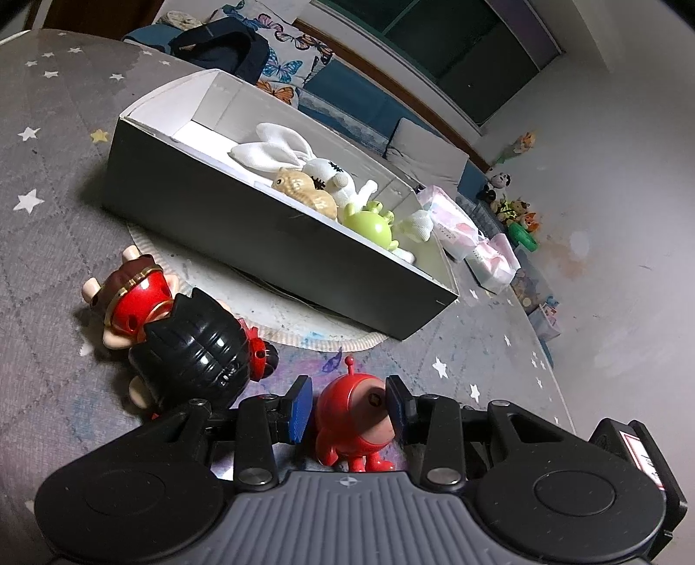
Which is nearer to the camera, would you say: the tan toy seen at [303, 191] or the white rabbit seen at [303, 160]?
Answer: tan toy
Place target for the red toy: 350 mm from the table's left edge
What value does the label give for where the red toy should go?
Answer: The label gives 350 mm from the table's left edge.
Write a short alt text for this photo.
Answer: A gripper reaches toward a small red toy on a star-patterned surface, near a box of toys.
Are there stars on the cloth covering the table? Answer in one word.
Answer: Yes
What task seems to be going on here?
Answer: The gripper seems to be picking up small toys, perhaps to put them in the open box.
